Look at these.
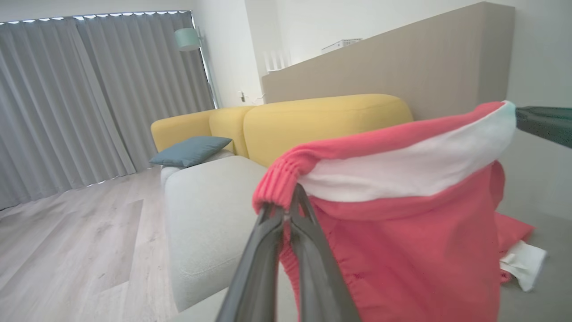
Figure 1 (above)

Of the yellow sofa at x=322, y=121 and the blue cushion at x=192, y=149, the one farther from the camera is the blue cushion.
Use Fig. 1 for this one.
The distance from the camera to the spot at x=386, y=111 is 0.70 m.
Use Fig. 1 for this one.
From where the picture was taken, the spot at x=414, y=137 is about 0.11 m away.
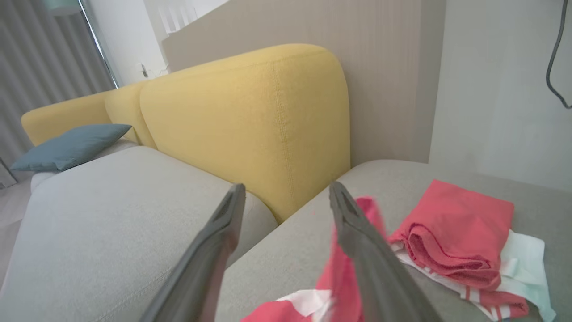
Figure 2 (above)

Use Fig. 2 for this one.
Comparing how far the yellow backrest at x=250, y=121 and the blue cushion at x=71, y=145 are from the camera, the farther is the blue cushion.
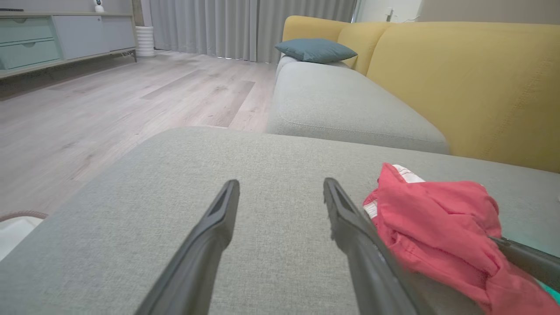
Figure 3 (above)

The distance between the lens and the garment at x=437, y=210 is 0.18 m.
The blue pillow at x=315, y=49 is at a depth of 1.54 m.
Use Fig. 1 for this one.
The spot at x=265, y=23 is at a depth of 1.74 m.
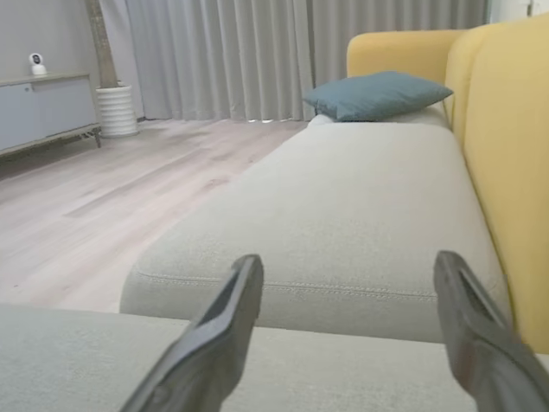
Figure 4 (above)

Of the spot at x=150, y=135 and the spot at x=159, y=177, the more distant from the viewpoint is the spot at x=150, y=135.
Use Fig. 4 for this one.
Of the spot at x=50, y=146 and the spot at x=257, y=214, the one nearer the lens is the spot at x=257, y=214.
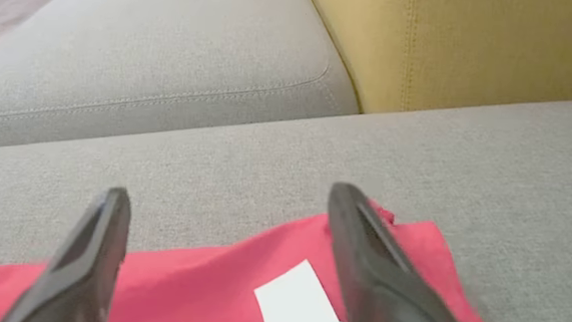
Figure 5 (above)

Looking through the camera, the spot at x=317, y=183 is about 0.31 m away.
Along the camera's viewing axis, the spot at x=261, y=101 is 0.56 m out.
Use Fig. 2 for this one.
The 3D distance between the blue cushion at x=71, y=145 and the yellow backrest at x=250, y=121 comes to 1.23 m.
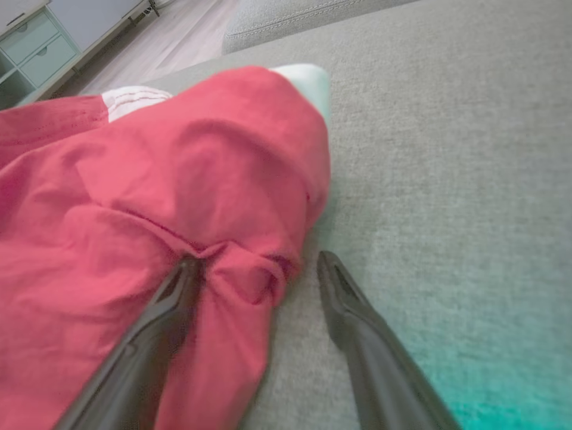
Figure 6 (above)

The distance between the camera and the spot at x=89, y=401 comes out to 0.05 m.
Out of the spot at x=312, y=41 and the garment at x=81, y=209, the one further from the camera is the spot at x=312, y=41.
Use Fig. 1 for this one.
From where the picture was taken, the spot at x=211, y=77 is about 3.23 m away.
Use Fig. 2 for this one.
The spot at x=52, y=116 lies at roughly 1.82 m from the camera.
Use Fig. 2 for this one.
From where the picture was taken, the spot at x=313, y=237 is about 0.36 m away.
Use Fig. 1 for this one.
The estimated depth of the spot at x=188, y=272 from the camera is 0.57 m.
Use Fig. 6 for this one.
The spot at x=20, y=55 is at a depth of 1.60 m.
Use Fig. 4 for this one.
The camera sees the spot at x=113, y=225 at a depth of 1.77 m.
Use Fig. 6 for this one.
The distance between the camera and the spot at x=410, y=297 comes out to 0.08 m.
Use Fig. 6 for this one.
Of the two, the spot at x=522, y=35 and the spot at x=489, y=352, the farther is the spot at x=522, y=35.
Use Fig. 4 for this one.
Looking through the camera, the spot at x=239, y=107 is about 3.96 m away.
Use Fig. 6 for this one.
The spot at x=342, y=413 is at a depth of 0.07 m.
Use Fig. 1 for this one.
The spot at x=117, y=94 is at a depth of 2.89 m.
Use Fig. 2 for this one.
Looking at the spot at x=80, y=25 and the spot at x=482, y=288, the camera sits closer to the spot at x=482, y=288.
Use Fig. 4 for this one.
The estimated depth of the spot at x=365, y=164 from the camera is 0.96 m.
